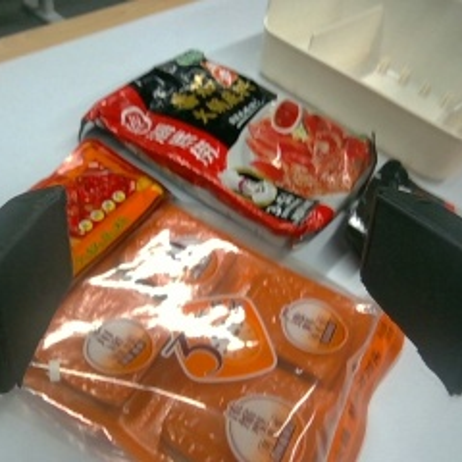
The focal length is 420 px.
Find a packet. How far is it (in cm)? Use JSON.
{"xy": [253, 153], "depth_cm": 31.3}
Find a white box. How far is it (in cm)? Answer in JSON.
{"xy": [420, 70], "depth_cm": 42.5}
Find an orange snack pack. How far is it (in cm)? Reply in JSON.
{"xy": [114, 195], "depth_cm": 29.2}
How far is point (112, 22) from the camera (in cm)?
49.3
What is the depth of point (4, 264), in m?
0.07
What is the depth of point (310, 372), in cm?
20.7
